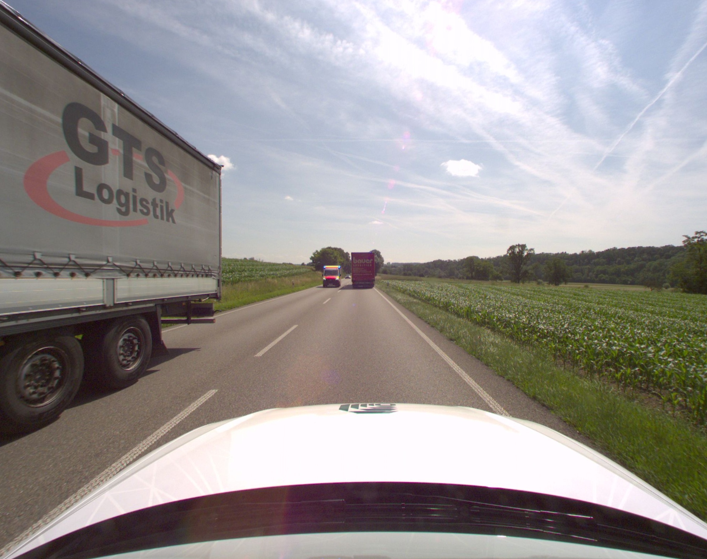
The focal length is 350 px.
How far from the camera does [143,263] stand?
204 inches

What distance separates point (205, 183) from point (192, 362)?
3570 mm

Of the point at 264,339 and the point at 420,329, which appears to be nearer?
the point at 264,339

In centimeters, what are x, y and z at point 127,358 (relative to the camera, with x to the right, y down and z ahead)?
(-311, 108, 489)

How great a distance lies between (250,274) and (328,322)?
2734cm

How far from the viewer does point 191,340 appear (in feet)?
22.4

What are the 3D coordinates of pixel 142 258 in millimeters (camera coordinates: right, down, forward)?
(-3063, -304, 5125)

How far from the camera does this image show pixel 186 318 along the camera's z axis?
6585mm

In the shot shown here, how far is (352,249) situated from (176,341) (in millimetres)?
31353

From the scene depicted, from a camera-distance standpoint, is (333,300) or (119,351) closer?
(119,351)

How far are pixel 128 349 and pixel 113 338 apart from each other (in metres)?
0.26

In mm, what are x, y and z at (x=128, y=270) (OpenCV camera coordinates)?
(-3120, -121, 4886)

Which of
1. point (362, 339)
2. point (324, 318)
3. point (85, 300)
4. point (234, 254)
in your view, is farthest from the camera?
point (324, 318)

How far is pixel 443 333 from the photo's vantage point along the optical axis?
8.78 metres

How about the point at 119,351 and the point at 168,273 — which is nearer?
the point at 119,351

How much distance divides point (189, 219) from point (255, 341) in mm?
3143

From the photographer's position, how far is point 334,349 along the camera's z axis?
7.10m

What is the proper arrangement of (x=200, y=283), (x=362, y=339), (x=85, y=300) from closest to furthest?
(x=85, y=300)
(x=200, y=283)
(x=362, y=339)

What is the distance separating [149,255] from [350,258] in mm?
31684

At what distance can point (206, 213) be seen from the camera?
7371mm

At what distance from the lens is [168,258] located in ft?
19.1

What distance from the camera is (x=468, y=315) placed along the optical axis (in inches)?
618

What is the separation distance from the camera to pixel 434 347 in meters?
7.06
